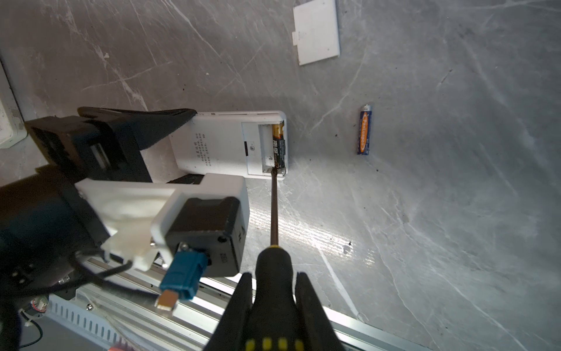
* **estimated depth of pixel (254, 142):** 0.19 m.
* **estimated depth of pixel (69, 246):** 0.11 m.
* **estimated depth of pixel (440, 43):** 0.17 m.
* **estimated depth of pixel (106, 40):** 0.24 m.
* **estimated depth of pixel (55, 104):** 0.26 m.
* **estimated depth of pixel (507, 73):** 0.16 m.
